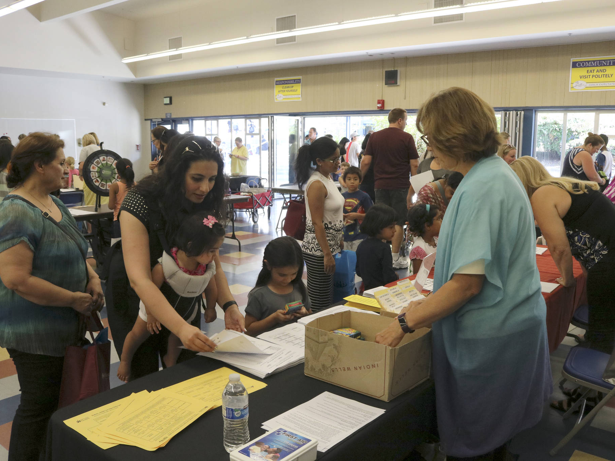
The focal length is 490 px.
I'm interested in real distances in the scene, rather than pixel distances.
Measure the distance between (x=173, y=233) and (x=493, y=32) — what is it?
8.18 m

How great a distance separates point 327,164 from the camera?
10.5 ft

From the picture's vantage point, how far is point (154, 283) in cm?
177

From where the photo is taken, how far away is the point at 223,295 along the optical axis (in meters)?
2.08

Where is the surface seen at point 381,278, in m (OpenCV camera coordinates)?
(0.51, 0.33, 3.42)

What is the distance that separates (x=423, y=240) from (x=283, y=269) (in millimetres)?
1518

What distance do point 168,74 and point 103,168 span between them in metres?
8.74

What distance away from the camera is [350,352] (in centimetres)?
149

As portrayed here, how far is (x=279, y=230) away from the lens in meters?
9.29

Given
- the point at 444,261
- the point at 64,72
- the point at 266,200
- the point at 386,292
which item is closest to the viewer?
the point at 444,261

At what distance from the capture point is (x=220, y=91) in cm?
1378

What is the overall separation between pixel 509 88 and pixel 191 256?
8.96m

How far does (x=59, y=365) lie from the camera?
1926mm

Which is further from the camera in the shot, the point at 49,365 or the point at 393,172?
the point at 393,172

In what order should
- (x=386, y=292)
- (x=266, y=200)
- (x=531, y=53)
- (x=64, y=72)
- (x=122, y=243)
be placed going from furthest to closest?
(x=64, y=72), (x=266, y=200), (x=531, y=53), (x=386, y=292), (x=122, y=243)

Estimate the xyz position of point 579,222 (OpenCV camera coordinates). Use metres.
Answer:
(1.46, -0.05, 2.68)

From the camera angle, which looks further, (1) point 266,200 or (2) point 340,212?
(1) point 266,200

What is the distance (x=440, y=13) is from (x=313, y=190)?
5675mm

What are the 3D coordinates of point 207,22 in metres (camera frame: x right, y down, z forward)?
(-2.53, -5.27, 12.45)

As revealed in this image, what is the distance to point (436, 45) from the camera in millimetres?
9095

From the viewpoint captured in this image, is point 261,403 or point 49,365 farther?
point 49,365

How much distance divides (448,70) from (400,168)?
5.43 m

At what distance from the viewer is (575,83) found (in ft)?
28.2
